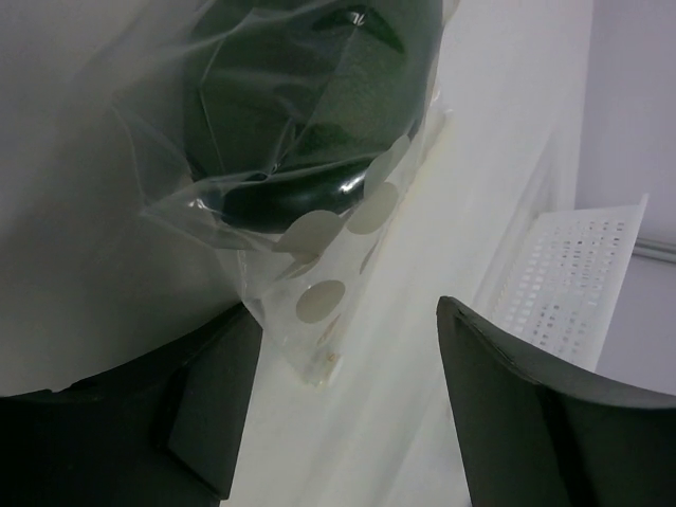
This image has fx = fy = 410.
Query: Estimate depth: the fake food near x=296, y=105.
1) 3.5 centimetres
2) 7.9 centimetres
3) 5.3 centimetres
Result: 2)
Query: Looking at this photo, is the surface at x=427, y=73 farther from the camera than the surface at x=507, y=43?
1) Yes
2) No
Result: 2)
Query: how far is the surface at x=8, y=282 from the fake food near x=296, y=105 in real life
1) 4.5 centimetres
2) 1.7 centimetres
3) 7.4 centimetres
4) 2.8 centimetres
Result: 3)
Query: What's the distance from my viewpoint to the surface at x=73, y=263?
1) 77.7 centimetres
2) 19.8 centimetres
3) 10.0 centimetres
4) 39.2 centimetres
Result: 3)
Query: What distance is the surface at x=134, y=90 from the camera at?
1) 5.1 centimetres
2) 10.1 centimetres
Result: 2)
